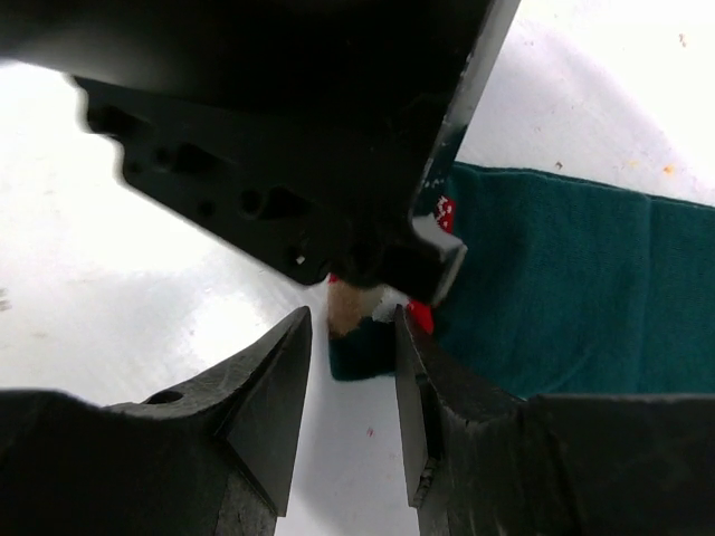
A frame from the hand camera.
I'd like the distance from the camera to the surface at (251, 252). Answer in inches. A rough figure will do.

3 in

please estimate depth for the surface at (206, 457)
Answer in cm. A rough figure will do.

6 cm

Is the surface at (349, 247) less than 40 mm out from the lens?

nope

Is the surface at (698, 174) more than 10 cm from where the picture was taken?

yep

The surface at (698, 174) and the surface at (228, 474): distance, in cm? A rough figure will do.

20 cm

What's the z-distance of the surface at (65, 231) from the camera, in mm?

172 mm

